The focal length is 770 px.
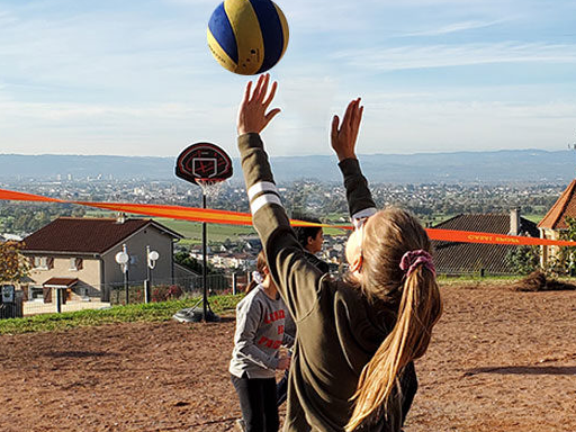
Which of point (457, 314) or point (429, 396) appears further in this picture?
point (457, 314)

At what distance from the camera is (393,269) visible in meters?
2.38

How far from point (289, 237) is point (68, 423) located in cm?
571

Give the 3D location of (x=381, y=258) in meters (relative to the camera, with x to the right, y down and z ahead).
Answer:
(0.29, 0.13, 2.39)

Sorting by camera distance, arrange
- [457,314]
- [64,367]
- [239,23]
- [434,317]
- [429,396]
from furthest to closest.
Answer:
[457,314], [64,367], [429,396], [239,23], [434,317]

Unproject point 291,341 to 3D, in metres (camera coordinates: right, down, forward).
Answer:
(0.03, 0.91, 5.57)

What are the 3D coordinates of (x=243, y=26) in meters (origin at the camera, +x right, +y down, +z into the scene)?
(-0.26, -1.12, 4.54)

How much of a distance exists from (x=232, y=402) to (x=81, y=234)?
5633cm

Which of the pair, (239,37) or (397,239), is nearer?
(397,239)

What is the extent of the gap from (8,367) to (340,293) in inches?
348

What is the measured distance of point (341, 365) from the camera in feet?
8.10

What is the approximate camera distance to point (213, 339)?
12013 millimetres

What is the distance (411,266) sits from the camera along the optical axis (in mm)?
2301

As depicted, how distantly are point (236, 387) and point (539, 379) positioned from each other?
16.4 ft

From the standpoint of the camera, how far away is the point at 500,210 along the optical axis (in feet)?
186

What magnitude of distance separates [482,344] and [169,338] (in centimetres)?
484

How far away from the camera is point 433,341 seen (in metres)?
11.5

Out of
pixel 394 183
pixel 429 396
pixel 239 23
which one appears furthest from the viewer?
pixel 394 183

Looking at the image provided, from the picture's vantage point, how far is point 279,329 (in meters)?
5.27

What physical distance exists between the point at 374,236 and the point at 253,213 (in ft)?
1.36

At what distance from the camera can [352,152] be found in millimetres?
3263

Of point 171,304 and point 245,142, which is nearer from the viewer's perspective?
point 245,142

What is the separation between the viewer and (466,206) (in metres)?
57.0
